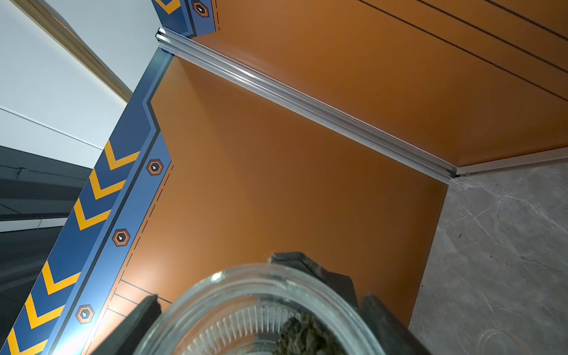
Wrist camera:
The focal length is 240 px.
How far is the point at (478, 222) from me, looking through this camera? Round it.
24 in
How much distance separates the camera from the point at (296, 163)? Round it.
28 in
Work out how far the point at (227, 200) is from the camera's viewpoint. Round it.
26 in
Please tell me the depth of the point at (18, 114) as seen from the camera. Round it.
52 in
Quick one: depth of the point at (290, 118)? Round it.
28 in
Measure the straight-line distance from the point at (227, 200) to the point at (296, 163). Round it.
9 in
Can you measure the point at (290, 118) to the point at (18, 114)? Round it.
70 in
Estimate depth: the point at (442, 229). Round it.
27 in
